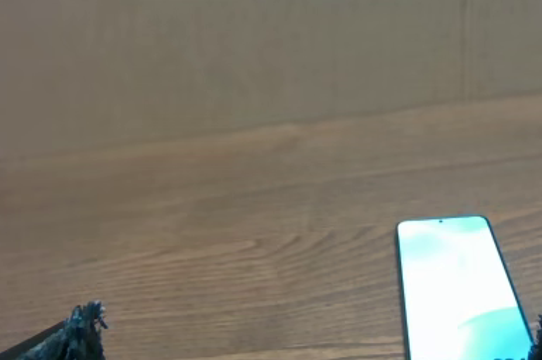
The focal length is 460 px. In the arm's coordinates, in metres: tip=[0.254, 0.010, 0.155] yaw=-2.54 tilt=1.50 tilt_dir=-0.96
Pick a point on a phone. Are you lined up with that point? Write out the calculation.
Phone: pixel (468, 336)
Where the gripper would land, going straight down: below the picture
Offset right in the picture ≈ 0.071 m
Offset up in the picture ≈ 0.128 m
Picture right, in the arm's axes = (cos(yaw), sin(yaw)) = (cos(-2.54), sin(-2.54)) = (-0.824, -0.566)
Picture up, in the arm's axes = (-sin(yaw), cos(yaw)) = (0.566, -0.824)
Move = offset right × picture right + offset up × picture up = 0.071 × (-0.824, -0.566) + 0.128 × (0.566, -0.824) = (0.014, -0.146) m
Goal = tip + move = (0.254, 0.010) + (0.014, -0.146) = (0.268, -0.136) m
Distance to move = √(0.014² + (-0.146)²) = 0.147 m
Lined up (within 0.02 m)? 0.147 ≥ 0.02, so no
